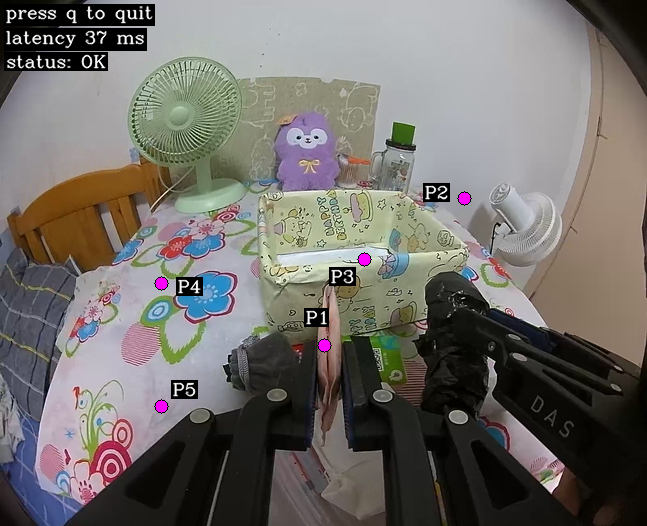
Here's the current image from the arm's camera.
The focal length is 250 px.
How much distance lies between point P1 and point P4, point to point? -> 11.6 inches
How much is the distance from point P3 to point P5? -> 8.9 inches
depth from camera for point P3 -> 7.3 inches
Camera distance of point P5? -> 6.7 inches
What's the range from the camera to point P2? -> 29.1 inches
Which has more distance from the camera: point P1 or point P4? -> Point P4
